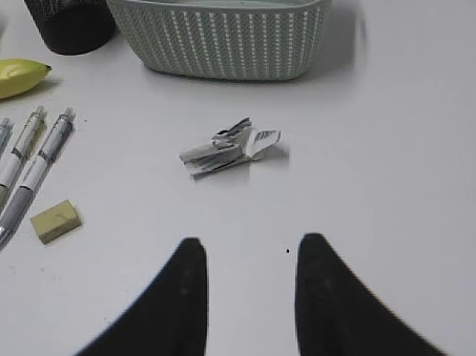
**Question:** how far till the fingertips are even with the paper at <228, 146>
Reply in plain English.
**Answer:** The approach depth from the fingertips to the paper at <228, 146> is about 27.8cm.

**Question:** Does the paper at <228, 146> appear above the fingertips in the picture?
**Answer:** Yes.

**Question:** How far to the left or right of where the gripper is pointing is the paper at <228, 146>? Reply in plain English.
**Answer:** The side offset from the fingertips to the paper at <228, 146> works out to 1.4cm left.

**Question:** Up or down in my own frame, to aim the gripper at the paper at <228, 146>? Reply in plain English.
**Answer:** In gripper coordinates, the vertical direction toward the paper at <228, 146> is down.

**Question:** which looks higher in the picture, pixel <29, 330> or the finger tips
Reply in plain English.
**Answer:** In the picture, the finger tips appear higher than pixel <29, 330>.

